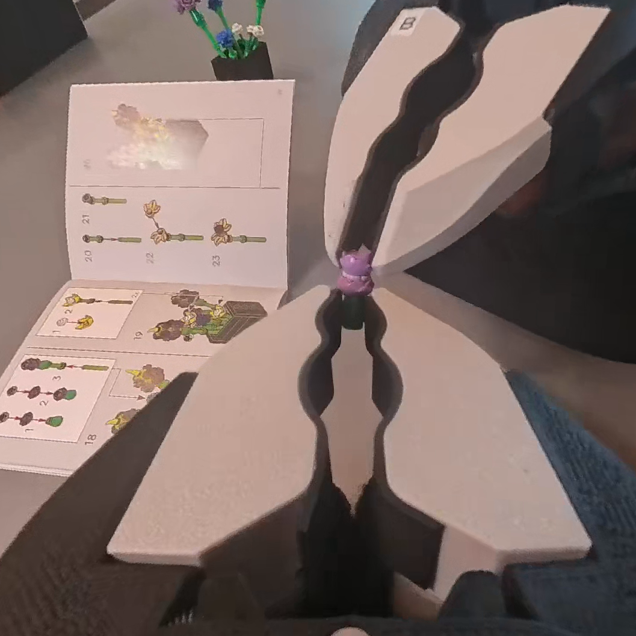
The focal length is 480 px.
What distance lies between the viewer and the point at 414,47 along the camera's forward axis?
0.15 meters

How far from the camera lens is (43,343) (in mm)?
241

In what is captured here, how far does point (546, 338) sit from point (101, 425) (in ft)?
0.63

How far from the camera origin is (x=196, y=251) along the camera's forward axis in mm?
249

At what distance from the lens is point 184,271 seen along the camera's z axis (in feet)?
0.83

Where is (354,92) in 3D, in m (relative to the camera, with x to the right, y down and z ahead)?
(0.012, -0.069, 0.149)

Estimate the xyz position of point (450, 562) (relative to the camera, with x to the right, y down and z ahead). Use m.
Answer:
(0.018, 0.034, 0.065)

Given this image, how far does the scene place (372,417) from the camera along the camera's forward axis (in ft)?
0.63

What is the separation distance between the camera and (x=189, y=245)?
25.0cm

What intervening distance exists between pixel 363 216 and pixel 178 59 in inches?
14.95

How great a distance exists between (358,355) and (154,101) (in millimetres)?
164

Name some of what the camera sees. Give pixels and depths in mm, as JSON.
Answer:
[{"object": "short dark green stem", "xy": [351, 316], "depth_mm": 129}, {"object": "open instruction booklet", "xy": [177, 186], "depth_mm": 248}, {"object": "black pot", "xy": [243, 66], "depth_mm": 350}]

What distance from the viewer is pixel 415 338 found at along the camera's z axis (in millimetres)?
102

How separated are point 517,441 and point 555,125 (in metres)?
0.08

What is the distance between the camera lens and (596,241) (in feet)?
0.69
